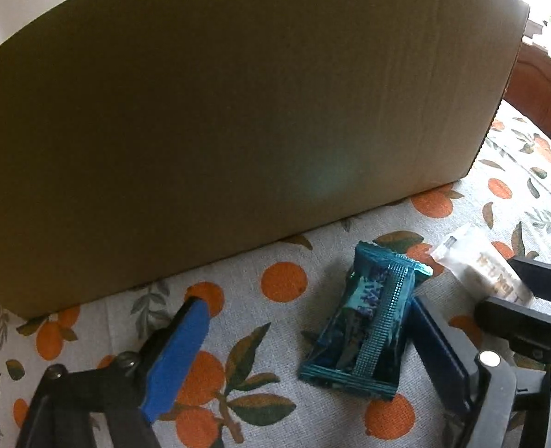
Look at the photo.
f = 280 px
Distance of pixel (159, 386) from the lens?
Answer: 2.7 inches
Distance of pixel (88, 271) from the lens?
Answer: 4.7 inches
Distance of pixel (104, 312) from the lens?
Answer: 5.1 inches
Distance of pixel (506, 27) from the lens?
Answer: 2.9 inches
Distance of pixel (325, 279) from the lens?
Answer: 5.2 inches
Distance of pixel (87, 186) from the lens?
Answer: 3.4 inches
